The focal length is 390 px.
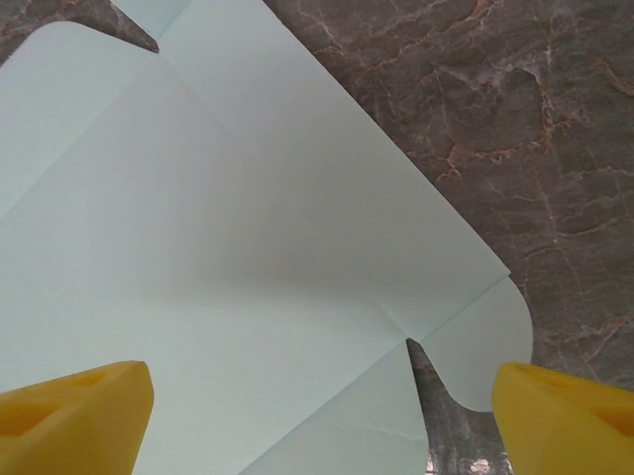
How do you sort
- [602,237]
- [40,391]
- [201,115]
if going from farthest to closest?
[201,115] > [602,237] > [40,391]

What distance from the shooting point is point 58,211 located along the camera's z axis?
15.6 centimetres

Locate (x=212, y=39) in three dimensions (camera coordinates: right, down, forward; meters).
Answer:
(-0.041, -0.073, 0.144)

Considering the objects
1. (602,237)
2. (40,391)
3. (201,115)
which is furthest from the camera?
(201,115)

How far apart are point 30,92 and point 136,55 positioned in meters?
0.049

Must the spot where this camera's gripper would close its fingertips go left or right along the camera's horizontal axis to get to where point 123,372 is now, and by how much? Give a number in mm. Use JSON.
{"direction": "left", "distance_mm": 43}

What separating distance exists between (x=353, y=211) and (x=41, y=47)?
0.469 feet

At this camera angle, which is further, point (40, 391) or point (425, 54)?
point (425, 54)

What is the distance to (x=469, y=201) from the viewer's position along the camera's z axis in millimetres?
131

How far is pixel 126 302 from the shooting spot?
0.497 feet

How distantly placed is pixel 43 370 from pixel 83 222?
0.064 metres

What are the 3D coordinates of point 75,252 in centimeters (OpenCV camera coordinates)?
(-9.9, 0.7, 15.5)

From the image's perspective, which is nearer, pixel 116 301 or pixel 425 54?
pixel 425 54

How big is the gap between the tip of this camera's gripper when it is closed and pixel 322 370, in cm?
4.8

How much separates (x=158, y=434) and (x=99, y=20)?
6.49 inches

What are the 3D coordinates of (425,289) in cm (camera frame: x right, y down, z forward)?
(3.6, 1.9, 13.3)

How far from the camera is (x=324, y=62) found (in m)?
0.137

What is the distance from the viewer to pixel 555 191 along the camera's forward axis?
0.414ft

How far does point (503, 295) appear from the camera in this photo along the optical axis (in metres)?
0.129

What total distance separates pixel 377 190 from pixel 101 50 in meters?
0.122

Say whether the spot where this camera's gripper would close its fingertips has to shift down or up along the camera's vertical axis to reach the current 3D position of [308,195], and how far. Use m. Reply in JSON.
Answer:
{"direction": "up", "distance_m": 0.049}

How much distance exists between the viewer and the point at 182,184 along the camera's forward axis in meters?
0.147

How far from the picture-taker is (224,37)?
0.143 m

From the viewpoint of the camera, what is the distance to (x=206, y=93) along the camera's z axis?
145mm

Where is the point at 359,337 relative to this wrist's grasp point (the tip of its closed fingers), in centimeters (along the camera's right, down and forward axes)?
(1.3, 0.2, 4.4)

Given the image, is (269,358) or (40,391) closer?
(40,391)

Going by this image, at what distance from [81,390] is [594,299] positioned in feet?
0.476
